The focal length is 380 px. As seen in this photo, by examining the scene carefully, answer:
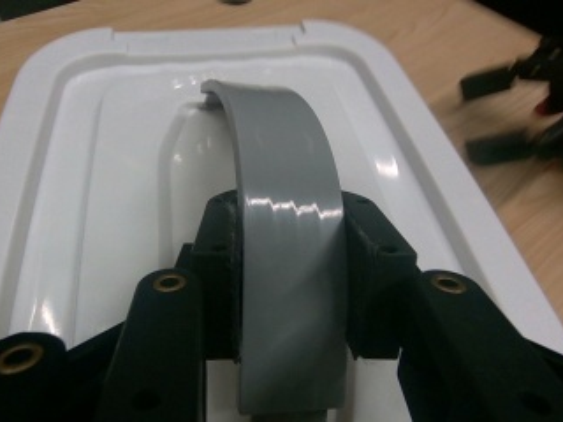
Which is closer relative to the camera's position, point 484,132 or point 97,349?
point 97,349

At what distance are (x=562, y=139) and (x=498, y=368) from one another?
27.0cm

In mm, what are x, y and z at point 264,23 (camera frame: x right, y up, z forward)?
(-20, 211, 429)

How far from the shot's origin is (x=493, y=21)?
0.474 m

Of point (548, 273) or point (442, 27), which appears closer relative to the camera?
point (548, 273)

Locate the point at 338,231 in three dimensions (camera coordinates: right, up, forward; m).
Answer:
(0.014, -0.005, 0.094)

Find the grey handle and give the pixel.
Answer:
(278,148)

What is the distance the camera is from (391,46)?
16.73 inches

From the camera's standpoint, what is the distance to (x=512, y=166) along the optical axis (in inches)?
13.25

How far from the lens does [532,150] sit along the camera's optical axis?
0.279m

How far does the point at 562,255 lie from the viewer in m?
0.290

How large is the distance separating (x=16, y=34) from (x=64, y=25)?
49 millimetres

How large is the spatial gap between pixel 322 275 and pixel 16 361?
0.203 ft

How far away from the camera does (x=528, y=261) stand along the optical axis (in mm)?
282

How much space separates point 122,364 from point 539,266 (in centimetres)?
30.6

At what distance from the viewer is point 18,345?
0.194 ft

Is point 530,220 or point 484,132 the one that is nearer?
point 530,220

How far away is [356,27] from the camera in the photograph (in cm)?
44.2

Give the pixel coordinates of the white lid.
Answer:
[90, 167]
